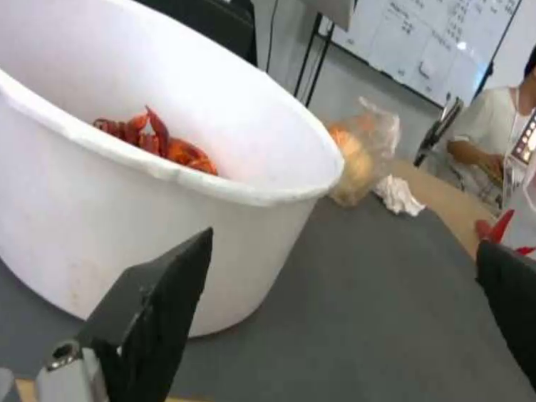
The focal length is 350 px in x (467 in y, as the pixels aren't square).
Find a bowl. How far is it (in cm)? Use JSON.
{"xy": [118, 170], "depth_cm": 13.6}
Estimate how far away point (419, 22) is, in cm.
280.9
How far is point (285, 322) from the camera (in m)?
0.262
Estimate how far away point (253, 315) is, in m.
0.251
